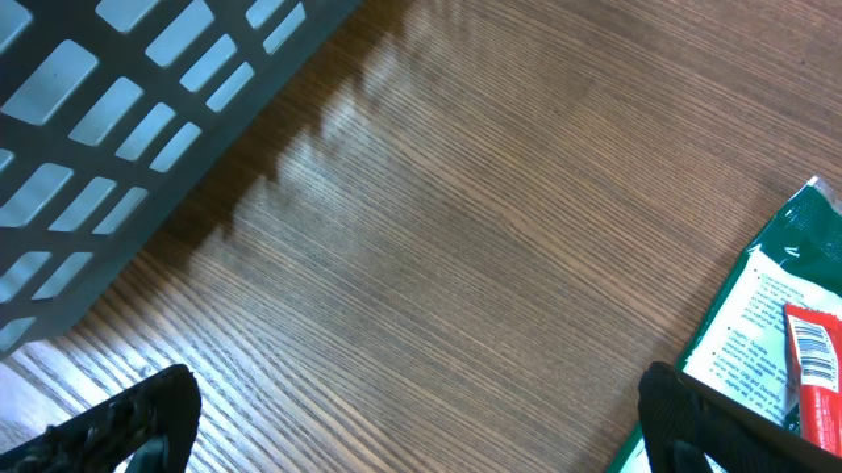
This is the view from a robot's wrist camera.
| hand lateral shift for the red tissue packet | 18.3 cm right |
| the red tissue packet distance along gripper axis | 8.7 cm |
